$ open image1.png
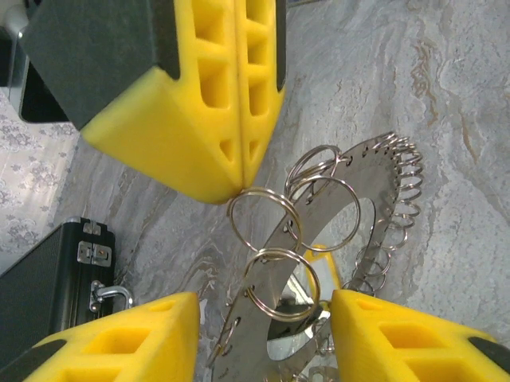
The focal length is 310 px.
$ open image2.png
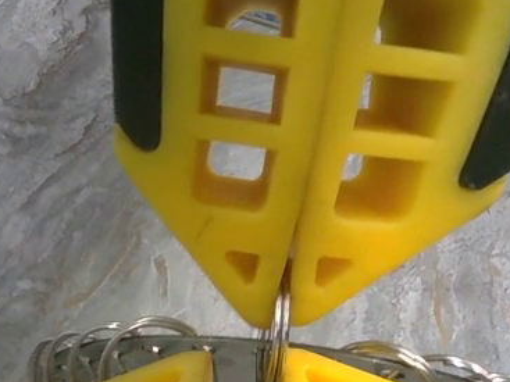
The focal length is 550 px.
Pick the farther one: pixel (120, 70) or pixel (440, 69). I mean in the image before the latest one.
pixel (440, 69)
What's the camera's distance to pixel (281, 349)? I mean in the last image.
8.5cm
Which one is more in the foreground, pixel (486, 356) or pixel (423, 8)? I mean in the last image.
pixel (423, 8)
